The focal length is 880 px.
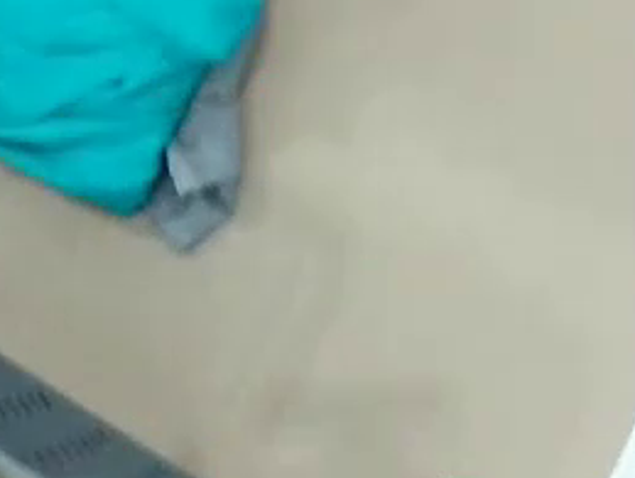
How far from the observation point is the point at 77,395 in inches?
17.14

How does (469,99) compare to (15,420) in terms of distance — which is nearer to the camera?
(15,420)

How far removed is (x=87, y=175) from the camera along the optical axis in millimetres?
398

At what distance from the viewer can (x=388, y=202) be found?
0.42 meters

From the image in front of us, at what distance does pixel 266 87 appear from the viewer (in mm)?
429

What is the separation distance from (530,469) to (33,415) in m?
0.23

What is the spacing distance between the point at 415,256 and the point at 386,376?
59 millimetres

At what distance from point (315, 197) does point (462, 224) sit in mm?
72

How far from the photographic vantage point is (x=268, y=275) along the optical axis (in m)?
0.43

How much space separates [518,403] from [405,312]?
7.0 centimetres

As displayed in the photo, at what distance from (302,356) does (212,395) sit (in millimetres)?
49

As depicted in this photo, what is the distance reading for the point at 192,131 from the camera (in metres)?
0.41

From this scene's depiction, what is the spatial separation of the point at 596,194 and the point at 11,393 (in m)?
0.29

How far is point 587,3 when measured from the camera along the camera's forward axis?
41.4 centimetres

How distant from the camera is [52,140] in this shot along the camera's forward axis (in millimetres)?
396

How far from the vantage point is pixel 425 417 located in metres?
0.42

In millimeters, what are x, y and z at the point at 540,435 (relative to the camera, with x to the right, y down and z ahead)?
(108, 93, 409)

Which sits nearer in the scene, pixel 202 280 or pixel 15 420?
pixel 15 420

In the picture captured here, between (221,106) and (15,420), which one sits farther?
(221,106)

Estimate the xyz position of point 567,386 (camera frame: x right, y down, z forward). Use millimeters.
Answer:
(120, 69, 409)

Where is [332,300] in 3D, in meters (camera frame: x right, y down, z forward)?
(0.007, 0.029, 0.423)
